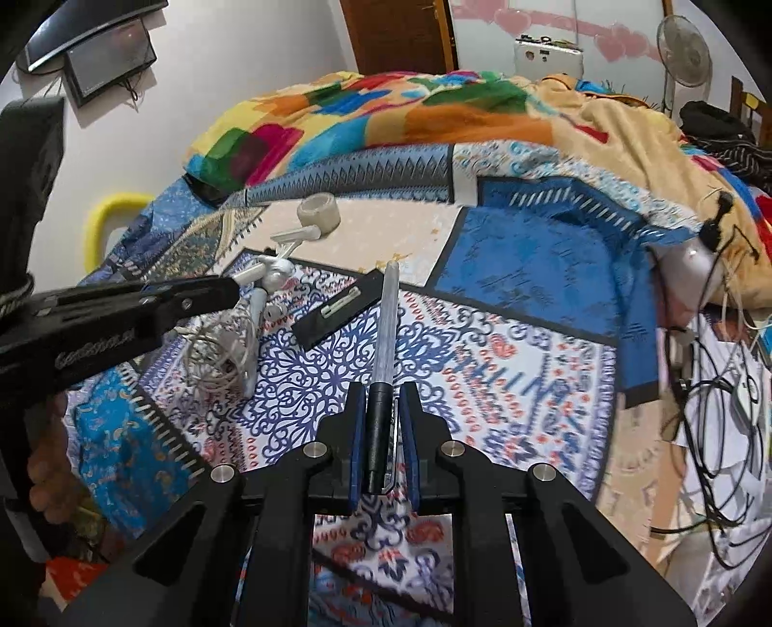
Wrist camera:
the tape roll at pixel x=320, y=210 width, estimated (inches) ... 1.4
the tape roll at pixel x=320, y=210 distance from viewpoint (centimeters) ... 23.3
